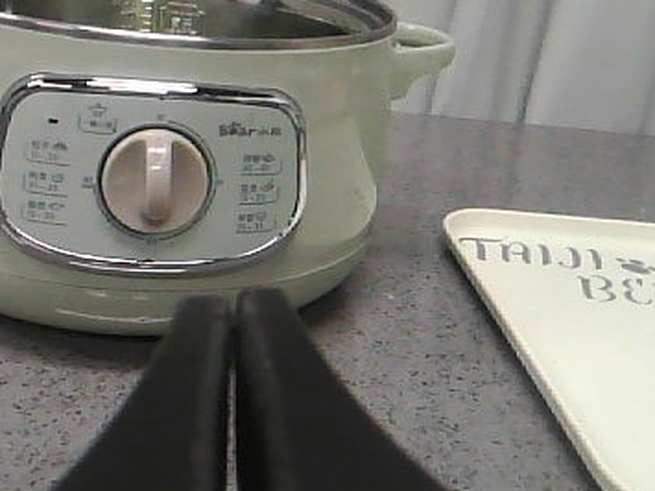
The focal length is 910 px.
How far must you still advance to be level with the round off-white dial, in m?

0.187 metres

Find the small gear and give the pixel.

small gear not visible

